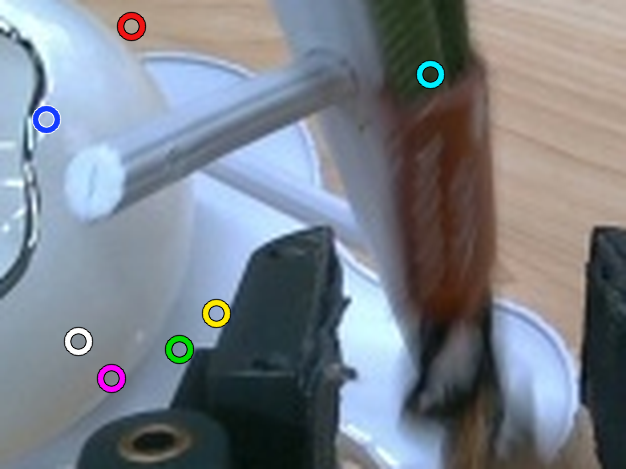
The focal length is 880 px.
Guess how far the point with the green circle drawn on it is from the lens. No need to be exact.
26 centimeters
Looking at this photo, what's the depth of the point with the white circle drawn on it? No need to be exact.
21 centimeters
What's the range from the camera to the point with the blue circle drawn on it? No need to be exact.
19 centimeters
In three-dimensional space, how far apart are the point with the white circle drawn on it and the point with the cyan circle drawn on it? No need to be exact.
12 centimeters
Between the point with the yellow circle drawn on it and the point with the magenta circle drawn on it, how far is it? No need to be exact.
5 centimeters
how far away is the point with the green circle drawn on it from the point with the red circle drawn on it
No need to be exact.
18 centimeters
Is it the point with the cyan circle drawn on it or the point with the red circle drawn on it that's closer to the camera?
the point with the cyan circle drawn on it
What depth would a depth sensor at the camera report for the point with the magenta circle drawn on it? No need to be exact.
22 centimeters
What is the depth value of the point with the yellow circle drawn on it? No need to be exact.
26 centimeters
